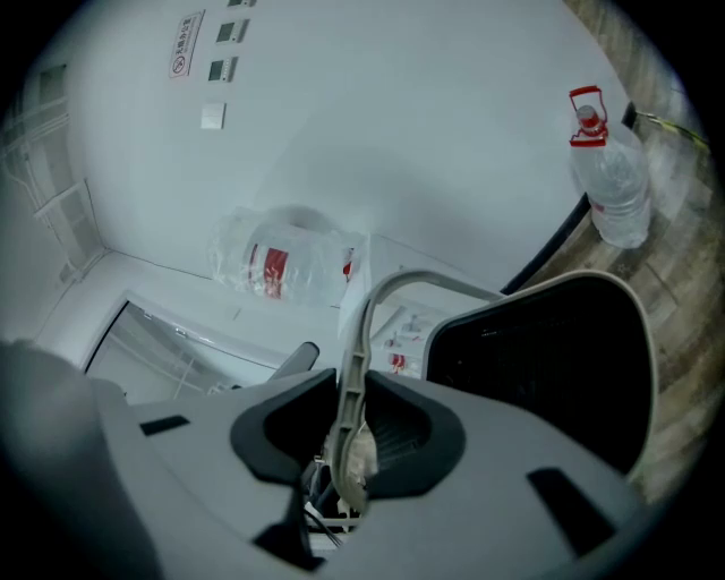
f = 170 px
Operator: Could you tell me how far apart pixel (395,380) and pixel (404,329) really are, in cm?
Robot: ~45.8 centimeters
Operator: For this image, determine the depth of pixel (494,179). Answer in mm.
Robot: 392 millimeters or so.
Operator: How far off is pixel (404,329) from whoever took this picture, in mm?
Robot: I'd estimate 522 millimeters.
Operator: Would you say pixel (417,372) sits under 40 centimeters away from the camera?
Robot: no
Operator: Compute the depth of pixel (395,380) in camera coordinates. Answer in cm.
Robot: About 8.7 centimeters.
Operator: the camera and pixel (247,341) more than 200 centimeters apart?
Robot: no
